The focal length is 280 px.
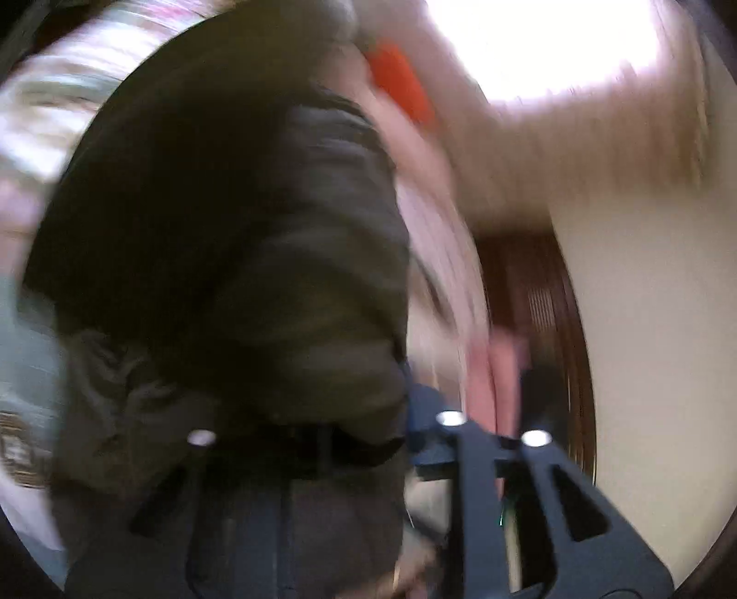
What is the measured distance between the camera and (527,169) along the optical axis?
4.461 ft

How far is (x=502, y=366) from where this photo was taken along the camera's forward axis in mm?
995

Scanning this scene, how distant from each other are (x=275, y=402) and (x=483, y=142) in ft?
5.24

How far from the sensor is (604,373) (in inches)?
46.14

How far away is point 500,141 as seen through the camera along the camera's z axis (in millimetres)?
1237

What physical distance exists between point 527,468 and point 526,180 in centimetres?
182.2

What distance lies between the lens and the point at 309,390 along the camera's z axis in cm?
7.0

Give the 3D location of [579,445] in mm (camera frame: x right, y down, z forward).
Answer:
(1238, 885, 1126)

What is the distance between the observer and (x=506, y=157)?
4.319 feet

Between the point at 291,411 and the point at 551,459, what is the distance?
71 mm

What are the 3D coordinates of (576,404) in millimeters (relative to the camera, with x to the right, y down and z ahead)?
(1238, 654, 1244)

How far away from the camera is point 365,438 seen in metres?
0.07

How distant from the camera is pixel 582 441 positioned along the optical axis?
112.5 cm

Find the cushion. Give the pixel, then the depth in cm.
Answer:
(400, 87), 87.5 cm
